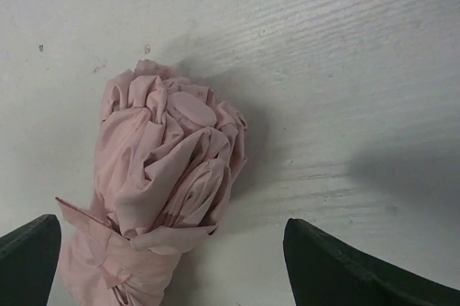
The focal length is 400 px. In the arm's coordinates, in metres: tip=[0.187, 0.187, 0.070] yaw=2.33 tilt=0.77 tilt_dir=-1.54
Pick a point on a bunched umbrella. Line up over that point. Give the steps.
Bunched umbrella: at (165, 175)
Going straight down, the gripper lands at: (199, 204)
Error right in the image ~ -0.009 m
Error up in the image ~ 0.014 m
Image right, in the arm's axes = (cos(yaw), sin(yaw)) = (cos(2.33), sin(2.33)) = (-0.688, 0.725)
Image up, in the arm's axes = (-sin(yaw), cos(yaw)) = (-0.725, -0.688)
Move = error right * image right + error up * image up = -0.009 * (-0.688, 0.725) + 0.014 * (-0.725, -0.688) = (-0.004, -0.016) m
Target = tip + move = (0.187, 0.187) + (-0.004, -0.016) = (0.183, 0.171) m
Length of the move = sqrt((-0.004)**2 + (-0.016)**2) = 0.016 m
Lined up already (within 0.02 m)? 0.016 < 0.02, so yes
